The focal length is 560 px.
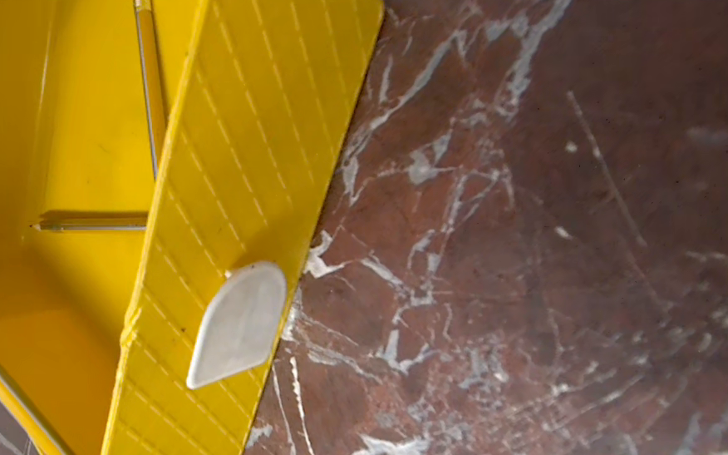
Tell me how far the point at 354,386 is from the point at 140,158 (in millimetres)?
129

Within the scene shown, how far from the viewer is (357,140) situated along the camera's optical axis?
0.601 ft

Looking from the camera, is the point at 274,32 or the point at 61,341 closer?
the point at 274,32

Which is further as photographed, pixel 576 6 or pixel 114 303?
pixel 114 303

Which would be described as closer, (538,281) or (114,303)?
(538,281)

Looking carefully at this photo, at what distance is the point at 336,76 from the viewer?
16.5 cm

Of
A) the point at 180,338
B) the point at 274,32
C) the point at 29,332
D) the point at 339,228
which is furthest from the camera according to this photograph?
the point at 29,332

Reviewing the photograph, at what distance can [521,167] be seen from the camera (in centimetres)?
15.9

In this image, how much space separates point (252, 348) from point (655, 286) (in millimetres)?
100

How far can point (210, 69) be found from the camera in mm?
126

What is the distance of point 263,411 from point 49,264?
0.164 metres

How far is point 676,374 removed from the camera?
148mm

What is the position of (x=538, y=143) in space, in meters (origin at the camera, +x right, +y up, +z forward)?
(0.039, 0.019, 0.157)

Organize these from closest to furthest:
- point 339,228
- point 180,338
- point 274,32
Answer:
point 274,32 < point 180,338 < point 339,228

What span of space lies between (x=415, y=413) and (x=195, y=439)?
0.072 m

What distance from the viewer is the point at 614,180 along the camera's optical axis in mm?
150

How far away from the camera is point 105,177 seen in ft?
0.827

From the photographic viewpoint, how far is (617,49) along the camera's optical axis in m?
0.147

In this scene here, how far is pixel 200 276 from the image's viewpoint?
15.5 cm

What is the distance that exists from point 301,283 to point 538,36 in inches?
3.85

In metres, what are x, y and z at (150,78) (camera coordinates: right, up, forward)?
(-0.089, 0.059, 0.223)

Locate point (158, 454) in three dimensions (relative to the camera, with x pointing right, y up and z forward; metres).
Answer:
(-0.066, -0.070, 0.175)
